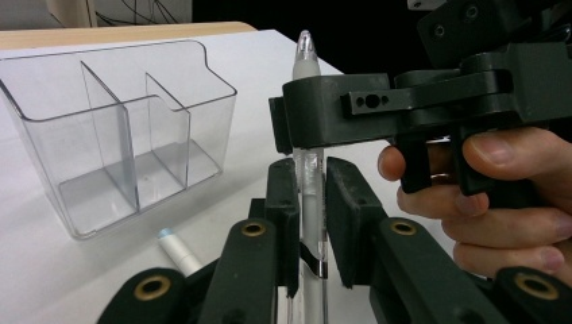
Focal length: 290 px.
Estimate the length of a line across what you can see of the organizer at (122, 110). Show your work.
Real span ≈ 13.3 cm
Edges: (32, 155), (210, 72)
Span in pixels = sqrt((210 - 32)^2 + (155 - 72)^2) = 196 px
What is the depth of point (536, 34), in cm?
13.7
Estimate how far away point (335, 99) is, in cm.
10.3
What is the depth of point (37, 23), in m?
1.751
